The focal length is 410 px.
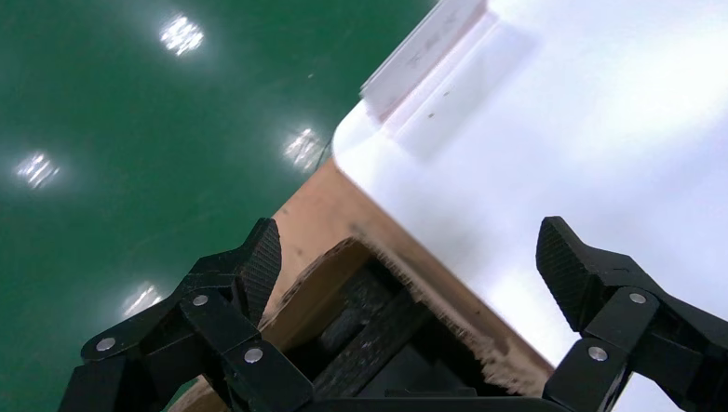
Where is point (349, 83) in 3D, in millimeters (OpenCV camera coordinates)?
(-17, -148, 487)

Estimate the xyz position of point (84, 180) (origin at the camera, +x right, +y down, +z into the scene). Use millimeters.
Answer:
(-354, -32, 521)

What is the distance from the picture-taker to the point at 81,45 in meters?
0.535

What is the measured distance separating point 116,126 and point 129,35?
12.0cm

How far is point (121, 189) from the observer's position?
1.687 ft

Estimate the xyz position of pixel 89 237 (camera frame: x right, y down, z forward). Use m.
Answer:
(-0.343, 0.040, 0.514)

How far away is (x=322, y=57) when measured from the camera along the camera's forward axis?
1.626 ft

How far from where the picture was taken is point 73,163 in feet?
1.721

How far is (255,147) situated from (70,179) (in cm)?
24.6

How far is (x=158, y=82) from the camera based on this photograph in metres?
0.519

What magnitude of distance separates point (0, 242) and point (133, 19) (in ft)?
1.094

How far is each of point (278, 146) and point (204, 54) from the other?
0.155 metres

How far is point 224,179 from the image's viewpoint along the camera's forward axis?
0.499 meters

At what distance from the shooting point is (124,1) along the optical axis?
53.3cm

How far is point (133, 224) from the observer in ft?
1.669

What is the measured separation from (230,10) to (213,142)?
17.0 cm

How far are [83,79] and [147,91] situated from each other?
9.1cm

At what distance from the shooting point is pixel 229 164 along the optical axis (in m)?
0.500
